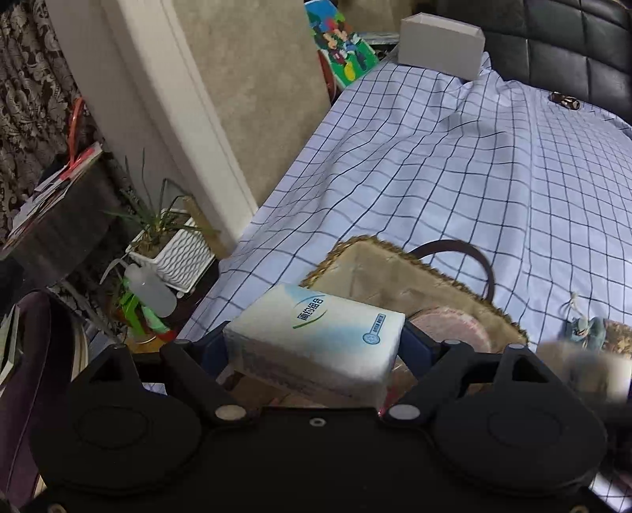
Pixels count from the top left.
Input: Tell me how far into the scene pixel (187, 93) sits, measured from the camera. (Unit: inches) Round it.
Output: 13
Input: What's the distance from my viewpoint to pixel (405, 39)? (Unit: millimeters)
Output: 511
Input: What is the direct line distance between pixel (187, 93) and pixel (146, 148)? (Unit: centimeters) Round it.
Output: 17
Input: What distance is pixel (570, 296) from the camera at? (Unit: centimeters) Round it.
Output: 26
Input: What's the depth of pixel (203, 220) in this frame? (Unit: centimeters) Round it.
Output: 50
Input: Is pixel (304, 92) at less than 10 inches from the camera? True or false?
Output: False
